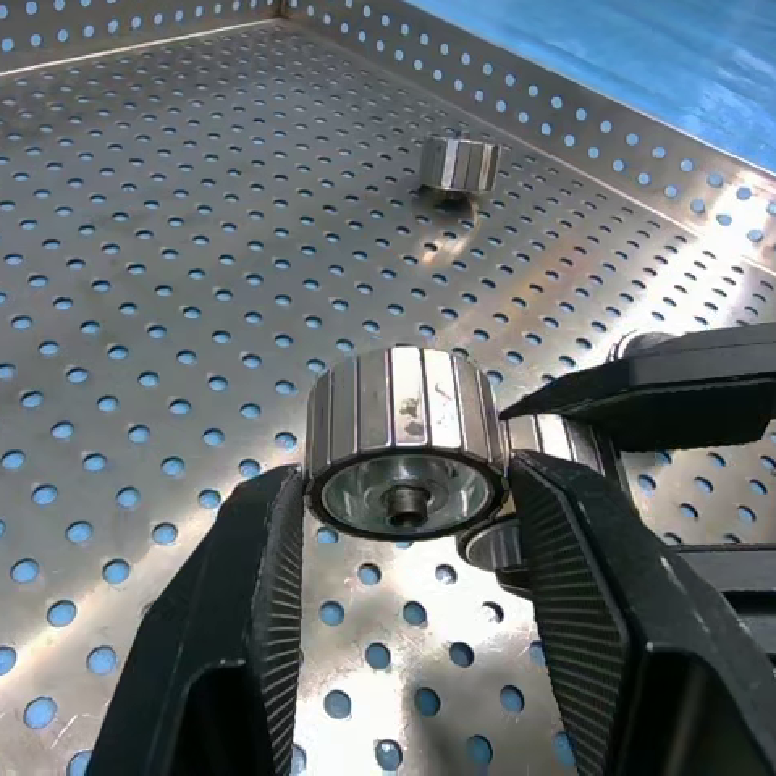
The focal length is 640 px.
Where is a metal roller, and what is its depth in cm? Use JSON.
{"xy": [403, 443], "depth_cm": 9.0}
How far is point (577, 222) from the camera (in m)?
0.310
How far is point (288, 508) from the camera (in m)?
0.091
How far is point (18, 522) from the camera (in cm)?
16.2
